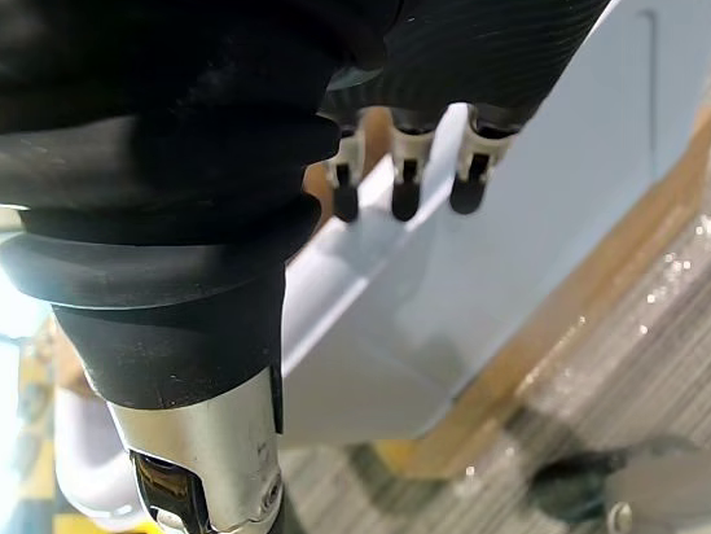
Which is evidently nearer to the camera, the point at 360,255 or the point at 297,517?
the point at 360,255

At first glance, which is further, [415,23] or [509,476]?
[509,476]

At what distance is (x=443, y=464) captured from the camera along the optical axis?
1.719ft

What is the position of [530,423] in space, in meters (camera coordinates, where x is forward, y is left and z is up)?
(0.534, -0.237, -0.211)

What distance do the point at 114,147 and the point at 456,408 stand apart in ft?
1.528

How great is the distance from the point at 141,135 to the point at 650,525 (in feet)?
1.090

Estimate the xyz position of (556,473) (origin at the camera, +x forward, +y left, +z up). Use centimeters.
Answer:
(50.3, -25.6, -26.3)

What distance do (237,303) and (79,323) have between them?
23 millimetres

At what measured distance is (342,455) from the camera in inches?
25.86

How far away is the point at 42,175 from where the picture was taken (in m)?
0.045

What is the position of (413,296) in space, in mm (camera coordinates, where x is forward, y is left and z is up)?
(203, -30, -15)

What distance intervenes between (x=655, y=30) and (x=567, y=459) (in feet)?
1.598

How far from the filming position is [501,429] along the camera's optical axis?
549 millimetres

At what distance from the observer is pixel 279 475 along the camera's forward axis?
9.2 centimetres

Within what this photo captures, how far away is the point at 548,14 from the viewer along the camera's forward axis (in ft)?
0.226

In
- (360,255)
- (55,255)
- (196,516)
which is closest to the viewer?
(55,255)

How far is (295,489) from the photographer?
0.680m

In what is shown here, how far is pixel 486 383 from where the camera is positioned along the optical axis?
0.456 m

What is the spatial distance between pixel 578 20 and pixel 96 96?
8.0 cm

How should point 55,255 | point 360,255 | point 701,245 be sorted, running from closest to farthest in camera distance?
point 55,255 < point 360,255 < point 701,245

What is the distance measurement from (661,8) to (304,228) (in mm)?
232

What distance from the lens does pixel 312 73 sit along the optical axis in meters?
0.054

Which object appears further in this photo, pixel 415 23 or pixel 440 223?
pixel 440 223
